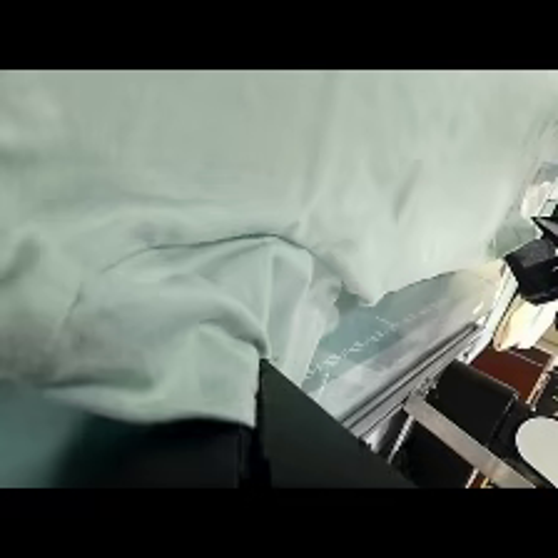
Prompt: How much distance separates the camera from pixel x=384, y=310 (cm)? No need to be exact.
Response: 39 centimetres

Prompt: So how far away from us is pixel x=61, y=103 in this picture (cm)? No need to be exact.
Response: 12 centimetres

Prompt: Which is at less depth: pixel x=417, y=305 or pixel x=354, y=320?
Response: Pixel x=354, y=320

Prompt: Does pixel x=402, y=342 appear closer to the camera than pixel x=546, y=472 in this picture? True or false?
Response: True

